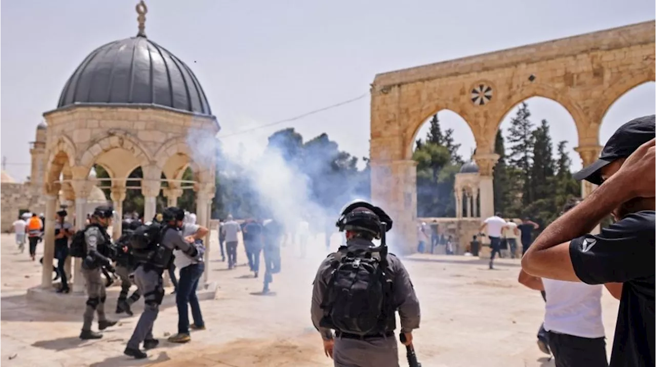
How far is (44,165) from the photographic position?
964cm

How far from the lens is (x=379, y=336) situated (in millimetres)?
2922

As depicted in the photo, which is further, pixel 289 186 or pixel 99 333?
pixel 289 186

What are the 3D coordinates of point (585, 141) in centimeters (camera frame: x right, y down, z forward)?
(829, -135, 1642)

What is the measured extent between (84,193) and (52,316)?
7.21 ft

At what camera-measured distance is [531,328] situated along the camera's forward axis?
6941 mm

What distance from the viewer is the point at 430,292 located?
33.8ft

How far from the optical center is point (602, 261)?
56.3 inches

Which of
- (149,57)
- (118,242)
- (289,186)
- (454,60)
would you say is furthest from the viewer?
(454,60)

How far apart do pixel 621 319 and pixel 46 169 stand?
10107mm

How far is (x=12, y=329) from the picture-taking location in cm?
693

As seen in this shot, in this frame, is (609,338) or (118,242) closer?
(609,338)

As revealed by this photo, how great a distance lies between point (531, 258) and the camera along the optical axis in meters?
1.58

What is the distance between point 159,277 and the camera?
5.81m

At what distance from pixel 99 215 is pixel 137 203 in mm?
33421

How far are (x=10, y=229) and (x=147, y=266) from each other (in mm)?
36496

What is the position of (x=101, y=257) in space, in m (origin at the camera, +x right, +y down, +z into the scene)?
(-2.95, 0.96, 6.62)

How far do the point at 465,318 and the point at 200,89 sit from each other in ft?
21.3

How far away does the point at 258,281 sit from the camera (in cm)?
1209

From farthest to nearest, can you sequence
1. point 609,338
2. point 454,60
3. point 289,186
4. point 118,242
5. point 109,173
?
point 454,60, point 289,186, point 109,173, point 118,242, point 609,338

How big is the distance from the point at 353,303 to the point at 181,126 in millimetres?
7217

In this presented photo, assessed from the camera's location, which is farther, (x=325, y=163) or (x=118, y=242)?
(x=325, y=163)

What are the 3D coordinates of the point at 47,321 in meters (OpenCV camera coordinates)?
(-4.09, 2.02, 7.42)
